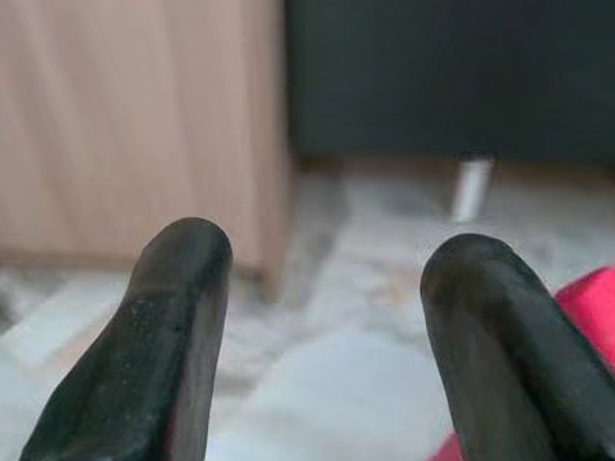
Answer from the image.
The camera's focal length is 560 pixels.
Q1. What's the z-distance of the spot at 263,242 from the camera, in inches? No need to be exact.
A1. 36 inches.

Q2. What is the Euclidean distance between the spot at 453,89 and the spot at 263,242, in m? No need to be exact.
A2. 0.40 metres.

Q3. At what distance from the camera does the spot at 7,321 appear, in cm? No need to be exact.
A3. 97 centimetres.

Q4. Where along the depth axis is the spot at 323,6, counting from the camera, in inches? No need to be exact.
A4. 33 inches.

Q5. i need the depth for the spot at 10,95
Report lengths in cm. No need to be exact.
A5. 77 centimetres.

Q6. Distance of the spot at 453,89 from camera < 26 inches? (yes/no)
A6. No.

